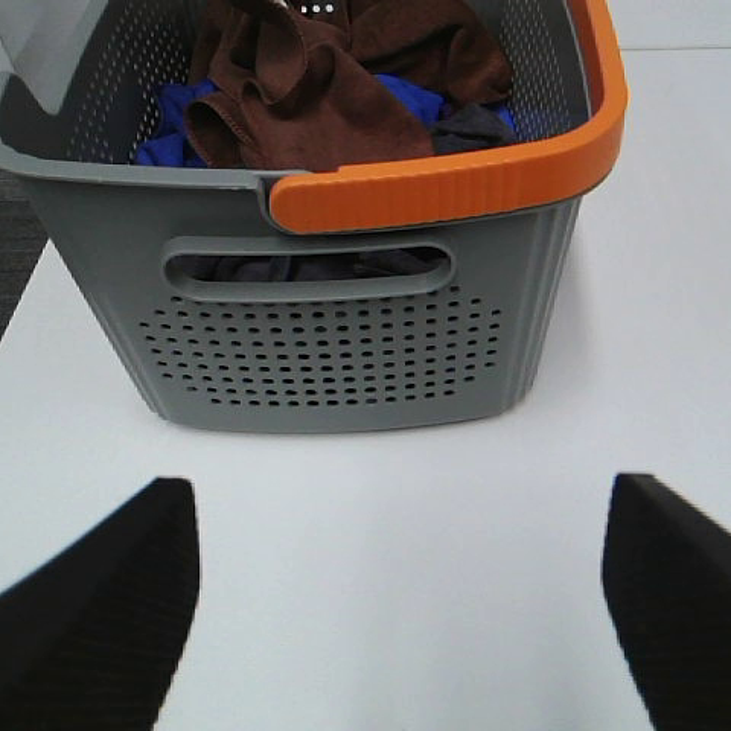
Operator: What depth would a depth sensor at the camera report for the cloth @ (299, 102)?
Robot: 426 mm
Operator: To aim at the cloth @ (299, 102), where should the TCP go, across and up or down?
Robot: 52 mm to the left; 42 mm up
Operator: Estimate how far the grey basket @ (437, 346) sits to the left or right of the gripper tips.
Robot: 22 mm to the right
Operator: How far must the jaws travel forward to reach the level of the grey basket @ (437, 346)?
Robot: 233 mm
